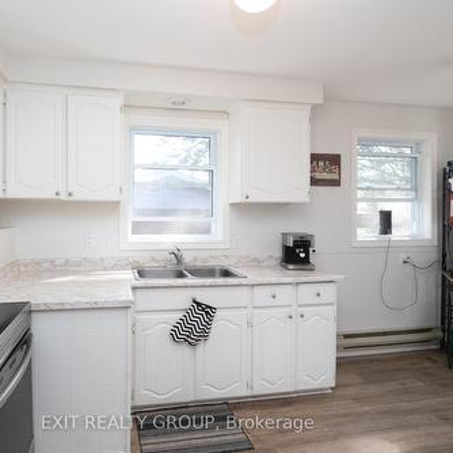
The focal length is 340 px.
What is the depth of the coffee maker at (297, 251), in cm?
286.5
